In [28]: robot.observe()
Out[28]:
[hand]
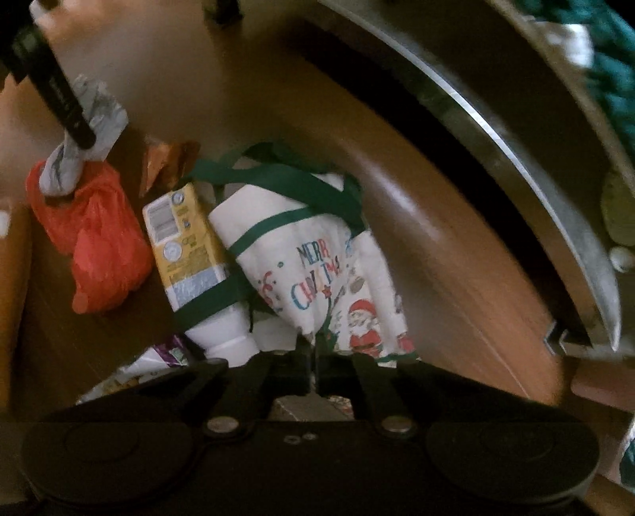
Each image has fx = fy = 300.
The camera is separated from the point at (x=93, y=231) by 188 millimetres.
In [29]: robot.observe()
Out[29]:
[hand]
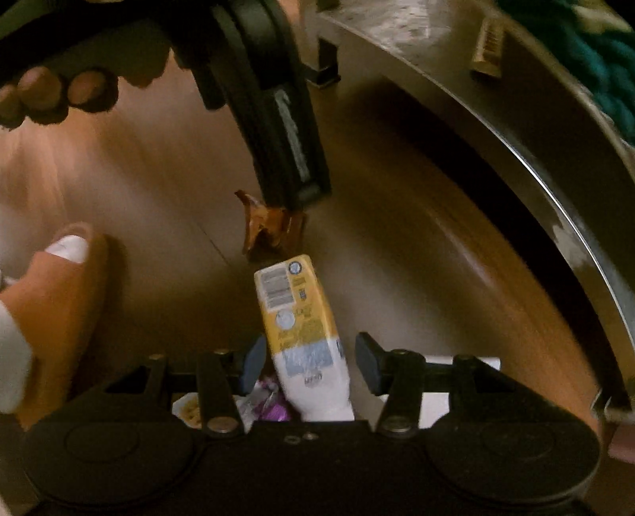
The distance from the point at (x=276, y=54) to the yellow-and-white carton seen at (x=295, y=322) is 174 millimetres.
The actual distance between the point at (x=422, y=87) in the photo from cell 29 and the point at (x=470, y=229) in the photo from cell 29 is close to 149 millimetres.
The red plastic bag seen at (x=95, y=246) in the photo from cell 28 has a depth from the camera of 182 millimetres.
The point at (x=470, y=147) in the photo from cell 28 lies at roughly 181 millimetres from the camera.
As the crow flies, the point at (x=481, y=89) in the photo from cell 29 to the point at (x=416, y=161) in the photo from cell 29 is 115 millimetres.
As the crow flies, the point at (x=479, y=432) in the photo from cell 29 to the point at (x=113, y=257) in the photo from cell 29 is 343 millimetres.
